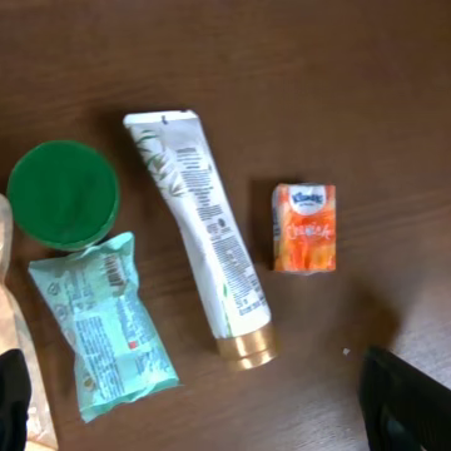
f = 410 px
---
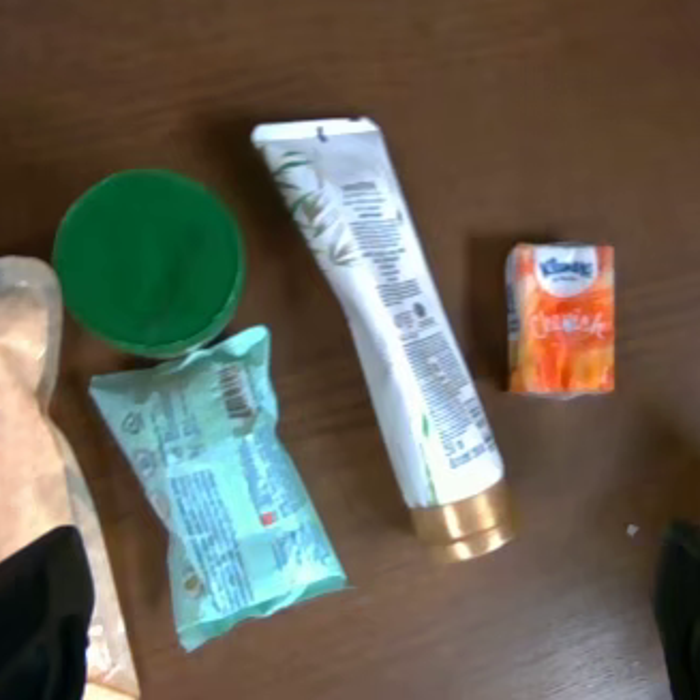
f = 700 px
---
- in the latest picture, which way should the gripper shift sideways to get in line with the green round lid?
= left
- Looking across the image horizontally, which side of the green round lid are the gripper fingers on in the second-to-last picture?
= right
